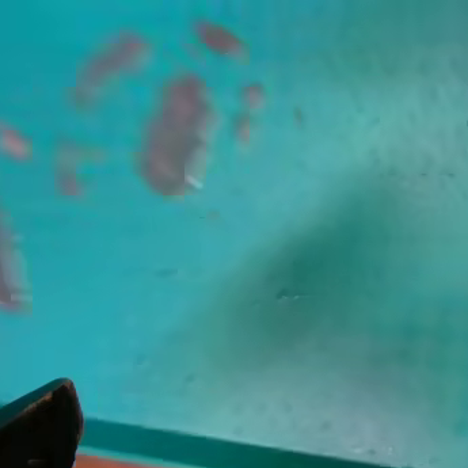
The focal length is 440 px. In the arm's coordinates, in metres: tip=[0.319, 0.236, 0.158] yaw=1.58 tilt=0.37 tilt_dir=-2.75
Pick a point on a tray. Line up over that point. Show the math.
Tray: pixel (240, 205)
Going straight down, the gripper lands at: (330, 279)
Error right in the picture ≈ -0.054 m
Error up in the picture ≈ 0.042 m
Picture right, in the arm's axes = (cos(yaw), sin(yaw)) = (cos(1.58), sin(1.58)) = (-0.009, 1.000)
Picture up, in the arm's axes = (-sin(yaw), cos(yaw)) = (-1.000, -0.009)
Move = error right × picture right + error up × picture up = -0.054 × (-0.009, 1.000) + 0.042 × (-1.000, -0.009) = (-0.042, -0.054) m
New position = tip + move = (0.319, 0.236) + (-0.042, -0.054) = (0.277, 0.182) m
Distance to move = √((-0.042)² + (-0.054)²) = 0.068 m
Already lined up (within 0.02 m)? 0.068 ≥ 0.02, so no
